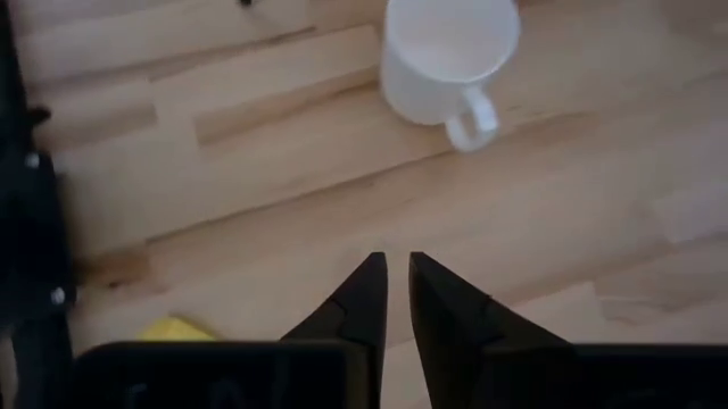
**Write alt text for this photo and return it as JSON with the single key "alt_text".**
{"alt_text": "A wrist camera view of a white mug on a wooden surface, with dark gripper fingers in the foreground and part of a yellow object at the lower left."}

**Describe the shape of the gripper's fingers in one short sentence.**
The fingers are angular and taper towards their tips.

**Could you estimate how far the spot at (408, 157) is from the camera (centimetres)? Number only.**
31.8

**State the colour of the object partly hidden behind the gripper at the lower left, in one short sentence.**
It is yellow.

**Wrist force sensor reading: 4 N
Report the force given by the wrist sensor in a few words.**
4 N

